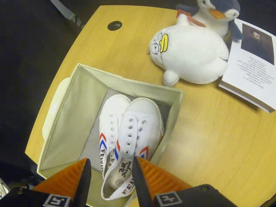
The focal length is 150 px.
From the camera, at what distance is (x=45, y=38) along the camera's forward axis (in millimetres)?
672

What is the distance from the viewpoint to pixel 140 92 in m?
0.290

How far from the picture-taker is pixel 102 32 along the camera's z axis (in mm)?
502

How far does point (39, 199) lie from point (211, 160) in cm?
38.7

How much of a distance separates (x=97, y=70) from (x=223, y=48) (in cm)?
29.4

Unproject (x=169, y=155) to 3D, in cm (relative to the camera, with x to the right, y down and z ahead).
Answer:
(8.5, 15.1, 35.2)

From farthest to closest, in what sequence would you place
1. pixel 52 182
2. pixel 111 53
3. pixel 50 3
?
pixel 50 3 > pixel 111 53 > pixel 52 182

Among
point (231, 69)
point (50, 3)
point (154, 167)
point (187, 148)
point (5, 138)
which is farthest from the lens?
point (5, 138)

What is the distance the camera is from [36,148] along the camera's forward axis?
436 mm

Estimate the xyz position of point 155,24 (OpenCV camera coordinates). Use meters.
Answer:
(0.077, -0.330, 0.462)

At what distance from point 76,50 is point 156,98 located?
1.392 ft

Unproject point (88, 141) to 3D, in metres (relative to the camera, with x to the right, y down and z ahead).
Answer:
(-0.143, 0.130, 0.395)

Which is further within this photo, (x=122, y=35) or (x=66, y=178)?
(x=122, y=35)

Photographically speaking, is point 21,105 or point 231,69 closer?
point 231,69

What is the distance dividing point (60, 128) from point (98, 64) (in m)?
0.293

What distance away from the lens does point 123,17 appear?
0.502 metres

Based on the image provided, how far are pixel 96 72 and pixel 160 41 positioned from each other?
189 millimetres

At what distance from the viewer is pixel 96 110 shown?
0.391m

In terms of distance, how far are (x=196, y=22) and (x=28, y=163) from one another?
139.6cm

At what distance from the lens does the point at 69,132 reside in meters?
0.299

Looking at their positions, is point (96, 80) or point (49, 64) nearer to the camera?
point (96, 80)

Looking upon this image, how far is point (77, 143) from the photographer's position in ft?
1.136

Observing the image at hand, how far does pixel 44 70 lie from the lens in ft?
2.554
